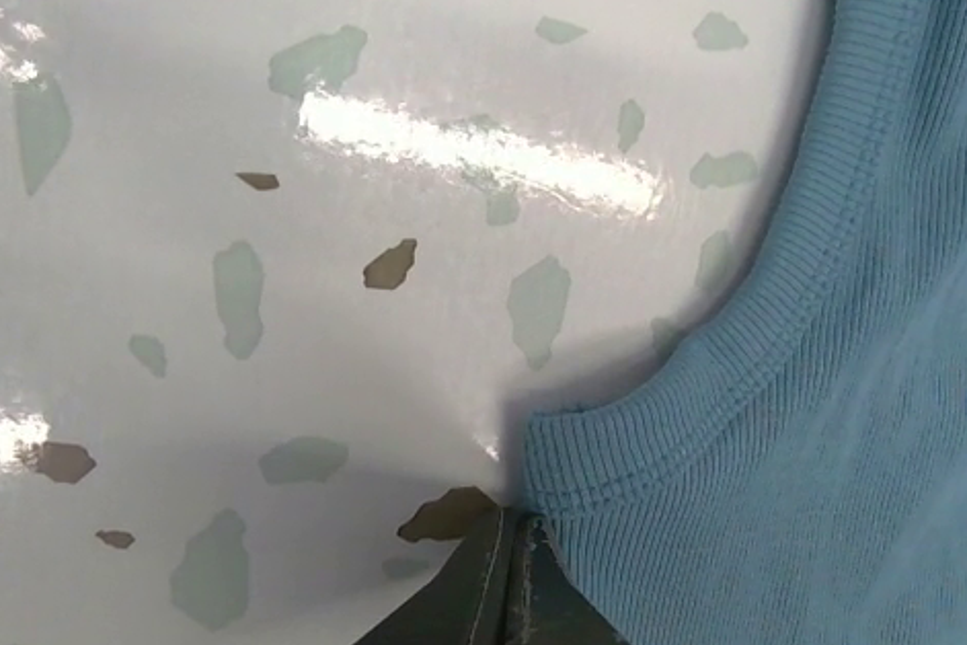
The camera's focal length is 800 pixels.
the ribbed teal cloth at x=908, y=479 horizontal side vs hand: right
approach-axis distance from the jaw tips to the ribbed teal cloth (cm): 2.9
